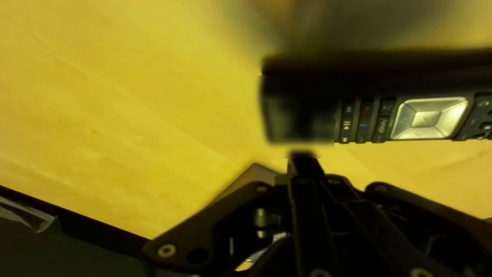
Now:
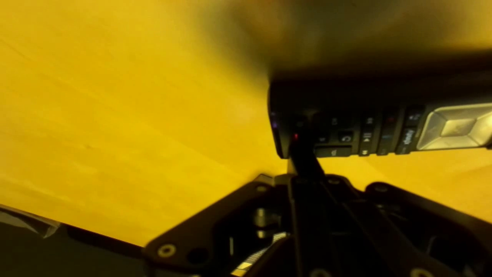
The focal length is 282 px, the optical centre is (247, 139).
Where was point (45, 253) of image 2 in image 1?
[37, 248]
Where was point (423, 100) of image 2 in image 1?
[394, 93]
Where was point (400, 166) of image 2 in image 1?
[378, 156]
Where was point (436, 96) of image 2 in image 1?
[406, 90]
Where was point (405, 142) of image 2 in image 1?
[379, 131]
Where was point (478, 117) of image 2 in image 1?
[442, 110]
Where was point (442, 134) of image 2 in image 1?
[412, 125]
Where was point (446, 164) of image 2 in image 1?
[422, 157]
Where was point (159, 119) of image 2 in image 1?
[163, 107]
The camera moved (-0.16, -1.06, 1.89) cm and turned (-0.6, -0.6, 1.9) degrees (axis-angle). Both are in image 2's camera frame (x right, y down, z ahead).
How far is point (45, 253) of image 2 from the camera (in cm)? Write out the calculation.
Match in image 1: (37, 248)
Lens distortion: small
Corrected for the turn = (37, 248) rotated by (0.6, 0.6, -1.9) degrees = (46, 251)
Shift in y = 251 - 253 = -2 px, too small to triangulate
Depth by eye ~ 189.6 cm
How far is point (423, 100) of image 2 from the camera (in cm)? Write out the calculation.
Match in image 1: (394, 93)
Lens distortion: small
Corrected for the turn = (394, 93) rotated by (0.6, 0.6, -1.9) degrees = (396, 85)
Shift in x = 396 - 423 = -27 px
Pixels from centre = 396 - 247 = 149 px
Depth = (focal length * move right - pixels from centre * move ahead) / shift = (282 * (-0.16) - 149 * 1.89) / (-27) = (-45.12 - 281.61) / (-27) = -326.73 / (-27) = 12.1 cm
